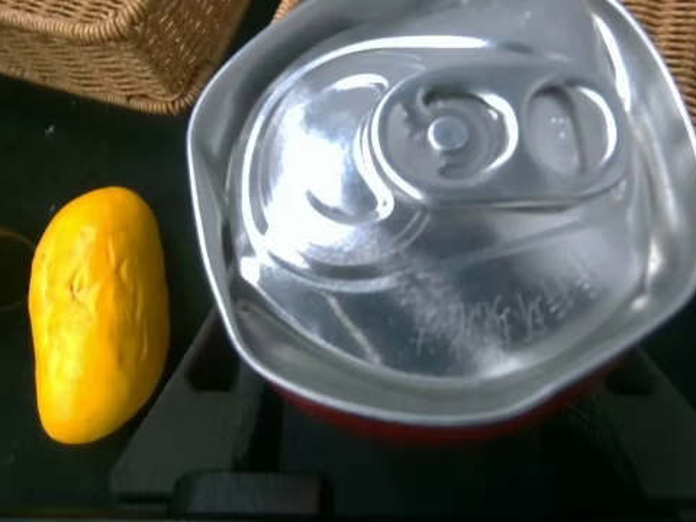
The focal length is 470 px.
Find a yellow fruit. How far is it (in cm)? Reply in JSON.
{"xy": [97, 292], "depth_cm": 20.5}
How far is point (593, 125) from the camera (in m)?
0.090
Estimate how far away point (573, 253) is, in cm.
8.4
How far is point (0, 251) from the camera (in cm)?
23.1
